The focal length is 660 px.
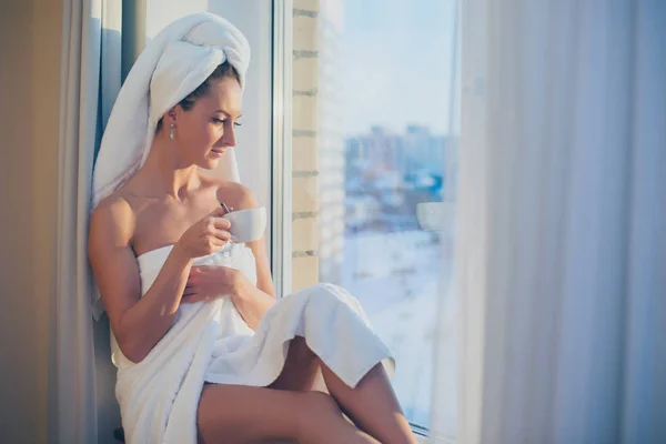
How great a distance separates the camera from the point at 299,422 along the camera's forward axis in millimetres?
1285

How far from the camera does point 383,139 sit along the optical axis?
75.6 inches

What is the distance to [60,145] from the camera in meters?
1.66

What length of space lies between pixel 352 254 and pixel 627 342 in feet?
3.19

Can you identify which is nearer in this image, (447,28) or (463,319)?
(463,319)

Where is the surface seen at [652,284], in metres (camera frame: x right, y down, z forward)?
(0.60, 0.12, 1.23)

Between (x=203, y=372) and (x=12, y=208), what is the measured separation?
0.78 m

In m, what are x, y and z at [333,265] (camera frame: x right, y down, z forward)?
(0.00, 0.14, 2.15)

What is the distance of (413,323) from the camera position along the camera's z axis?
1886 mm

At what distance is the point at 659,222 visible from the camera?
4.03ft

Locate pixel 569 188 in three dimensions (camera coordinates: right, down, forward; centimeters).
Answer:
(46, -7, 128)

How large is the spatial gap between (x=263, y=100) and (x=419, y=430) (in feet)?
3.91

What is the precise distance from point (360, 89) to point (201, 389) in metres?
1.02

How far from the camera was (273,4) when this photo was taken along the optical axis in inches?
89.7

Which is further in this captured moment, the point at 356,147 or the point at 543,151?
the point at 356,147

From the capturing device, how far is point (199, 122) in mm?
1563

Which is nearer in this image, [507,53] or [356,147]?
[507,53]

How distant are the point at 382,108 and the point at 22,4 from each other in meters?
1.02

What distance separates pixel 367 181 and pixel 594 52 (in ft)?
2.78

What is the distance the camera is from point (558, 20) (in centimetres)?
129

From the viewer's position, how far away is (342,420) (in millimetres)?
1249
